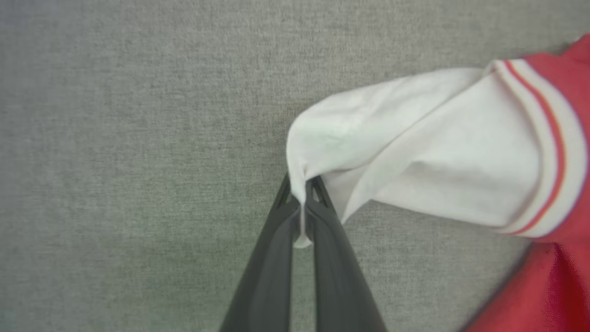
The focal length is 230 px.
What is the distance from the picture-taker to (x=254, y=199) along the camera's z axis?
0.343 feet

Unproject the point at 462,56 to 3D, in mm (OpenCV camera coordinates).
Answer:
(81, -49, 105)

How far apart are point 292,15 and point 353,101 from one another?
0.048m

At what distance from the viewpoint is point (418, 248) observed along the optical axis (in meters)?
0.110

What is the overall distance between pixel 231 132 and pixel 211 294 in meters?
0.079

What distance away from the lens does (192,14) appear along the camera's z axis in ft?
0.327

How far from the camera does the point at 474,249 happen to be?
0.112m

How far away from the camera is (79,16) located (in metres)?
0.098

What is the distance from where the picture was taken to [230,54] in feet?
0.331

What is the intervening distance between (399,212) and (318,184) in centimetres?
4.6

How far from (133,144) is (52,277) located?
0.081 m

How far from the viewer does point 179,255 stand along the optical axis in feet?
0.345

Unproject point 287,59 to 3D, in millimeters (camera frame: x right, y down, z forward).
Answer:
(-3, -45, 102)

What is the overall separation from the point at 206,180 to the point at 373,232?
0.273 ft

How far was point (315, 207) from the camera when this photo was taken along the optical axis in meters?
0.079

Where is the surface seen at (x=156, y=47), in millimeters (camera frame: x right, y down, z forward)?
(-62, -50, 100)

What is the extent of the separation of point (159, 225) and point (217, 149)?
4.5 centimetres

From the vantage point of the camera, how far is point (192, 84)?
0.101 m
